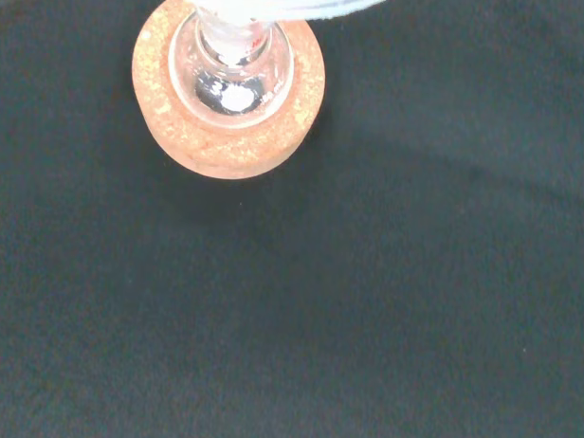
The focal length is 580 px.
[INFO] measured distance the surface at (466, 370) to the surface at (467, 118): 11.8 centimetres
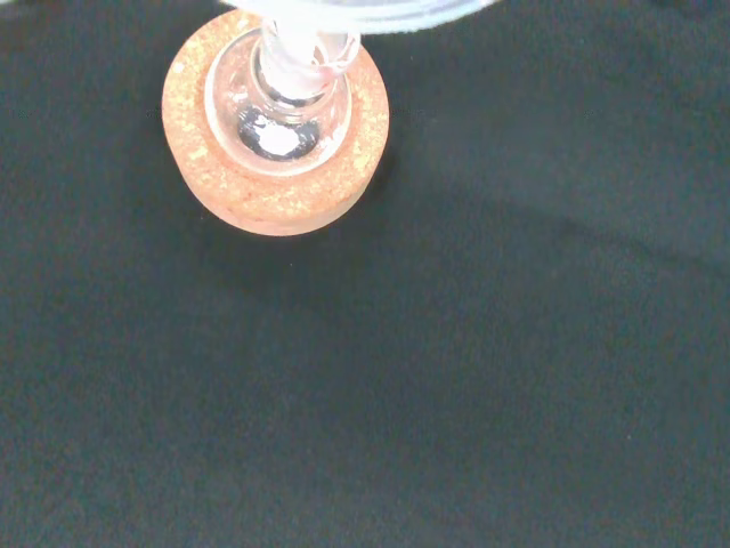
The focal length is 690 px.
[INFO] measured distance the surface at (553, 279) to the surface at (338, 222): 8.9 centimetres
